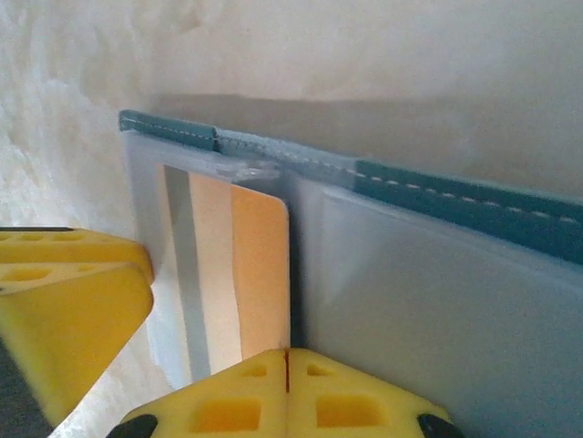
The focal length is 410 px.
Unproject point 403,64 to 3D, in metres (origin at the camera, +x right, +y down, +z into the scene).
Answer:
(0.020, -0.028, 0.075)

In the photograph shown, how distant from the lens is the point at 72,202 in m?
0.21

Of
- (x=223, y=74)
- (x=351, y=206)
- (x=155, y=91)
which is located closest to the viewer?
(x=351, y=206)

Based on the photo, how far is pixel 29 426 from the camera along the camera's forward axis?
3.63 inches

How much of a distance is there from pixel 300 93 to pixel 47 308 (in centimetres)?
7.7

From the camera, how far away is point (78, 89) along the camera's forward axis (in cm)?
17.0

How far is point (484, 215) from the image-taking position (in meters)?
0.07

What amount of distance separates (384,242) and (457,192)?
15 millimetres

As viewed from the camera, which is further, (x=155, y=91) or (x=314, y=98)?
(x=155, y=91)

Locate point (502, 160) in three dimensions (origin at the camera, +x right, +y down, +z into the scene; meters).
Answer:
(0.035, -0.010, 0.068)

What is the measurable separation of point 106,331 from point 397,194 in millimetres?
83

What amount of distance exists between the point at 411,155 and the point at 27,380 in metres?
0.10

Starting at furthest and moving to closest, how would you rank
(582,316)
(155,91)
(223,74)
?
(155,91) → (223,74) → (582,316)

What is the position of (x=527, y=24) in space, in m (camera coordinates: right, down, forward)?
(0.035, -0.029, 0.061)

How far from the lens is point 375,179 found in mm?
80

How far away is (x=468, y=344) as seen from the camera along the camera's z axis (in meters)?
0.07

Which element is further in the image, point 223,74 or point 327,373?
point 223,74

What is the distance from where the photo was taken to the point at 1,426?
9.0 centimetres

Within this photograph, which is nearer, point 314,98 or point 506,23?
point 506,23

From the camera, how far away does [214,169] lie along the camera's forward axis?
9.9 cm

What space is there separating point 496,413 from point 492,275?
22mm

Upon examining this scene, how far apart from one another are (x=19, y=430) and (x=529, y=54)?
126 millimetres

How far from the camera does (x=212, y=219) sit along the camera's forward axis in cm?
10.3
